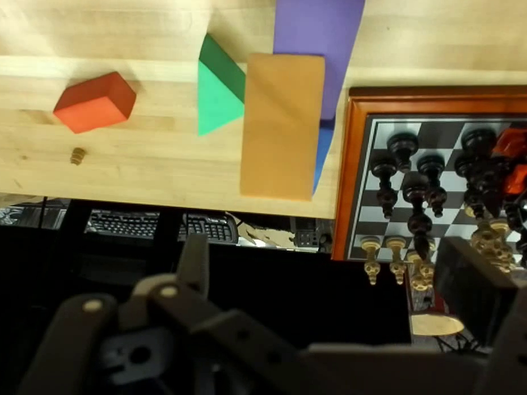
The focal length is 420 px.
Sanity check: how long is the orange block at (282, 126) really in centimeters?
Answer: Around 7.1 cm long.
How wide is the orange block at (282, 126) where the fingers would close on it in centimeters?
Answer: 3.8 cm wide.
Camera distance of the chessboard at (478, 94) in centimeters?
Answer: Estimated at 37.6 cm.
